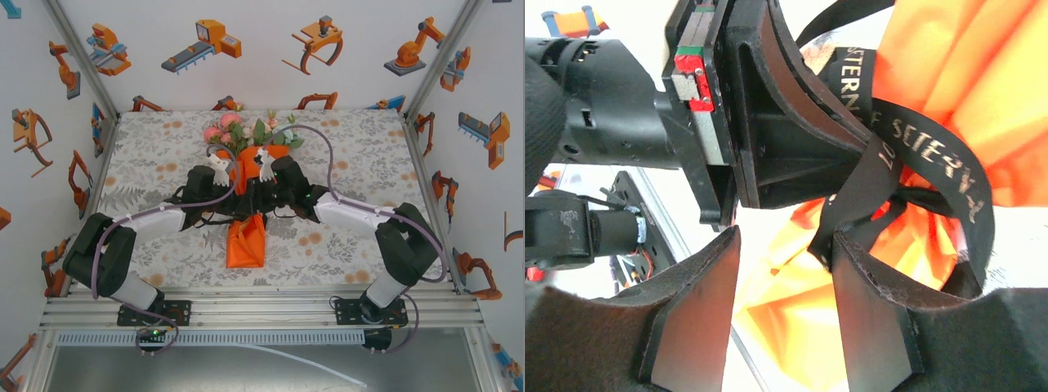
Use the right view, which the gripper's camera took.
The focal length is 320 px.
**Question:** Is the target, the ribbon near (934,163), left or right of where the fingers are?
**Answer:** right

**Question:** How far does the hand have to reach forward to get level with the ribbon near (934,163)?
**Answer:** 29mm

